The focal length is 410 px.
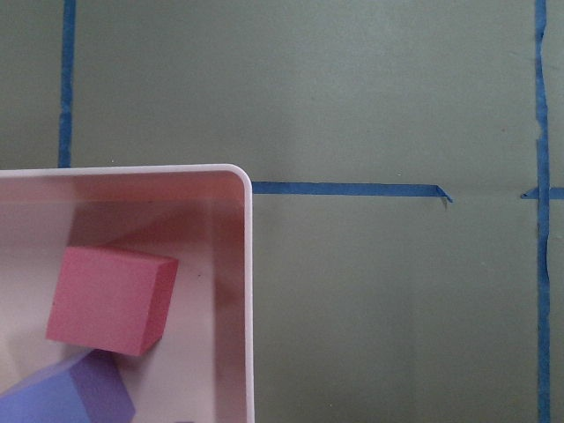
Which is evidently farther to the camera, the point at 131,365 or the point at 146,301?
the point at 131,365

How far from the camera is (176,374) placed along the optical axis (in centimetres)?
32.7

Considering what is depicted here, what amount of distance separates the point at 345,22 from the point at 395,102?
81 millimetres

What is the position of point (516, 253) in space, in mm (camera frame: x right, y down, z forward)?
(195, 36, 340)

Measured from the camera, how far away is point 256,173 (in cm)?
33.8

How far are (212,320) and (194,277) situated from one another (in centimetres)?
3.8

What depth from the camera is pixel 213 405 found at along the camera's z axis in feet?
1.070

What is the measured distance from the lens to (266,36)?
34.4cm

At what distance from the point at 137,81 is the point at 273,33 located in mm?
122

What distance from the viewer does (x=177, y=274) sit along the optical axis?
13.03 inches

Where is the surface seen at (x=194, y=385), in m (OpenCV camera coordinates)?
(-0.071, 0.141, 0.327)

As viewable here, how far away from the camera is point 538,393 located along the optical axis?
13.16 inches

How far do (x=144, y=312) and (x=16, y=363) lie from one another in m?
0.145

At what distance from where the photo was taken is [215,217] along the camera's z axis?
0.333m

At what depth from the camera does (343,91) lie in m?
0.343

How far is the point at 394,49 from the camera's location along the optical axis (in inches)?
13.62

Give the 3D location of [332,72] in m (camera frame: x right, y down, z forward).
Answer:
(0.042, -0.116, 0.344)

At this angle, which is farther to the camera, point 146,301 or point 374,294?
point 374,294

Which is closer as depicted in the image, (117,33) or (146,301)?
(146,301)

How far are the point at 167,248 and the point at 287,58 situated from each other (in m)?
0.187

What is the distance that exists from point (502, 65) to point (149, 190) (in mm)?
309
